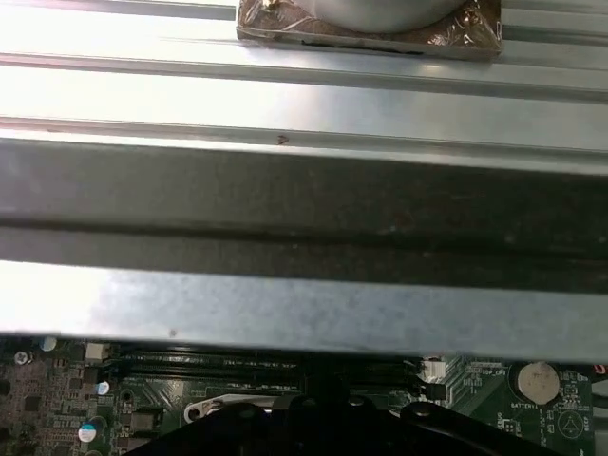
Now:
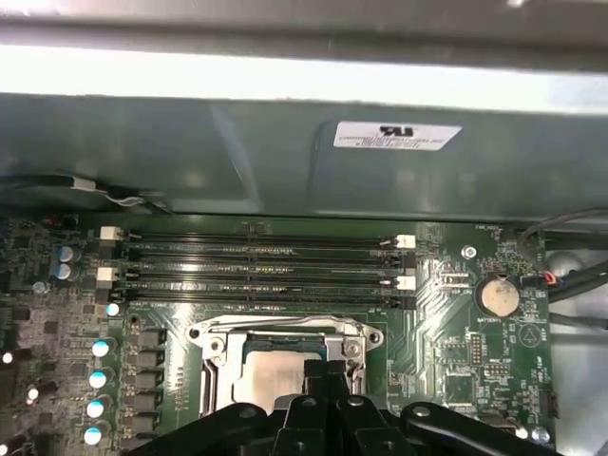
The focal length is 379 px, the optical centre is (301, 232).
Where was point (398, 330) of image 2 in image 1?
hidden
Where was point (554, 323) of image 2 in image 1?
[597, 407]
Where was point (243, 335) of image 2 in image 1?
hidden
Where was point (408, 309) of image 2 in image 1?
[436, 398]
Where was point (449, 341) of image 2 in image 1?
hidden
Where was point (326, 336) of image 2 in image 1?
hidden
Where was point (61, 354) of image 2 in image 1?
[42, 435]
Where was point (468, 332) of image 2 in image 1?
[501, 420]
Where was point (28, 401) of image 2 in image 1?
out of view
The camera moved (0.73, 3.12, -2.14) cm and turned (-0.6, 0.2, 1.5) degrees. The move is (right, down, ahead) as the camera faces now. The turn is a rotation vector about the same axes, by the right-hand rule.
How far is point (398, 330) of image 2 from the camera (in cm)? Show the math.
Match in image 1: hidden, so can't triangulate
Estimated depth ≈ 19.9 cm
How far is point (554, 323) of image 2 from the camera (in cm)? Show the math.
Match in image 1: (597, 407)
Lens distortion: small
Without the rotation = (597, 407) rotated by (0.6, -0.2, -1.5) degrees = (598, 394)
Parallax in y = 394 - 323 = 71 px
Pixels from centre = 394 - 232 = 162 px
Depth = (focal length · move down - pixels from centre · move ahead) / parallax = (379 · 3.12 - 162 · (-2.14)) / 71 = (1182.48 - (-346.68)) / 71 = 1529.16 / 71 = 21.5 cm
